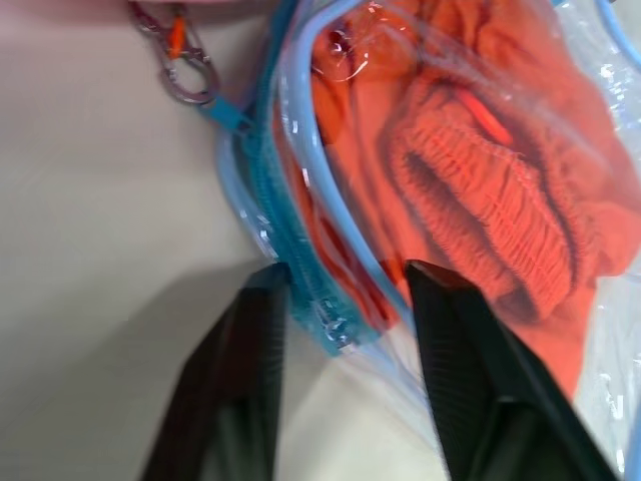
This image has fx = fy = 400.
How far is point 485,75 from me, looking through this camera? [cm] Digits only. 13.1
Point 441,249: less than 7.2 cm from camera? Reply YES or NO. NO
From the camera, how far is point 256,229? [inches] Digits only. 4.2
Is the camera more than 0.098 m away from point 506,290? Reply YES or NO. YES
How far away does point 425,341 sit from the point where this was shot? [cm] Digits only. 8.4
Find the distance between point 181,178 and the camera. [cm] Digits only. 10.4
